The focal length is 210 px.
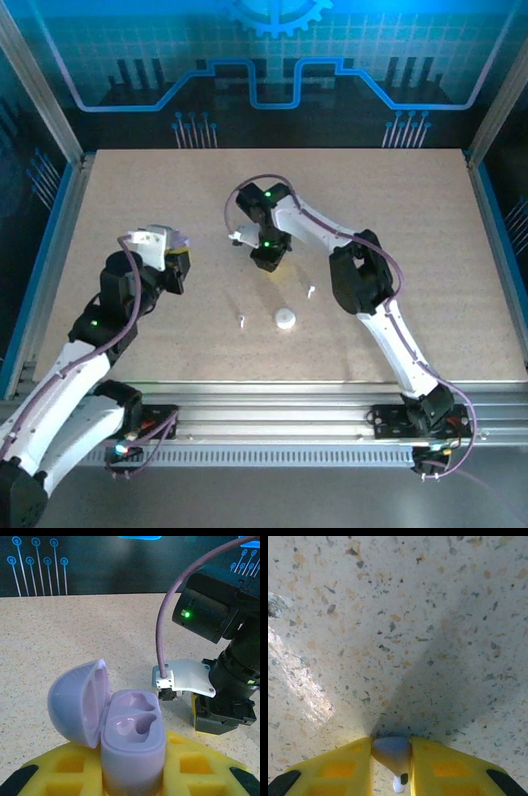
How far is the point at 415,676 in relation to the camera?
0.080 m

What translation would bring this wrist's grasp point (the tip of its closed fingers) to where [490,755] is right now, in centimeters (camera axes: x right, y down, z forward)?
(4.4, 0.4, 0.2)

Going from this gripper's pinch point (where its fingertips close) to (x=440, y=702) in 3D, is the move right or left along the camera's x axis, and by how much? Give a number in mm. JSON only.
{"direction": "right", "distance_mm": 20}

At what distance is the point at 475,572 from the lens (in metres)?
0.066

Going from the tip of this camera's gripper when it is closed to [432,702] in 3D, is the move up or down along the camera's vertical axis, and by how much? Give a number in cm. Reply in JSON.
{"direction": "up", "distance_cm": 2.1}

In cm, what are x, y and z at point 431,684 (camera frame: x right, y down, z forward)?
(1.3, 0.7, 8.1)

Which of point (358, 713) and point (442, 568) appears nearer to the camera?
point (442, 568)

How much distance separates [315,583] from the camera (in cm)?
6.7

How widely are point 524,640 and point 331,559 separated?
7.0cm

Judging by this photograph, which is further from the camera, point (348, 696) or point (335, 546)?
point (348, 696)

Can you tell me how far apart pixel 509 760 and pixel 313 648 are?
97 mm

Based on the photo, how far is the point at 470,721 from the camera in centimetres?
8.8

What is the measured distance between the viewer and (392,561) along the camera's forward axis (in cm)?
6.5

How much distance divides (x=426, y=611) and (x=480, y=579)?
19 mm

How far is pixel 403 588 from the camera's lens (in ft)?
0.223

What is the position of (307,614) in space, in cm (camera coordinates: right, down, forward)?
(-3.1, -1.8, 7.1)

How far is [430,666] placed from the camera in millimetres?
78

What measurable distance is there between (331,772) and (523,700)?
7.6 cm

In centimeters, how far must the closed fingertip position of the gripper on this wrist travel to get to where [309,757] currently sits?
3.9

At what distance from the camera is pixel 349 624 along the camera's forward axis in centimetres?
7.2

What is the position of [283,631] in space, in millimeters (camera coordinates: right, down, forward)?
(-41, -12, 73)

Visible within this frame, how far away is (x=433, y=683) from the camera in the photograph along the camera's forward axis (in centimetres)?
8.1

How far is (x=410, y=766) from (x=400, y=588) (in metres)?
0.067
